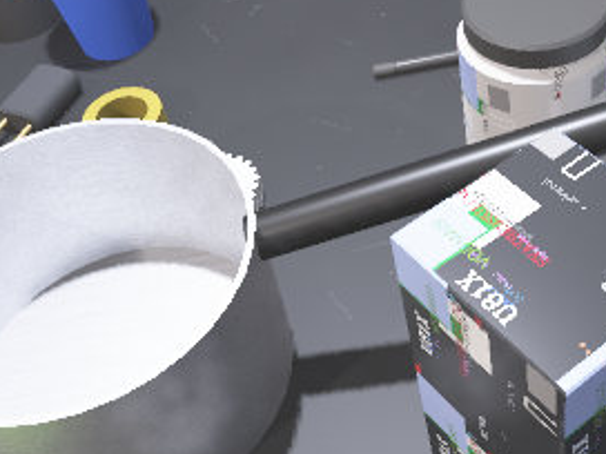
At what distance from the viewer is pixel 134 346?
1.718ft

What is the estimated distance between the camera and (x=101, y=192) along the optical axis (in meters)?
0.54

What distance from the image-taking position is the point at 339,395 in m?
0.48

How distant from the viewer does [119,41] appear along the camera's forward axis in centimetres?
68.2
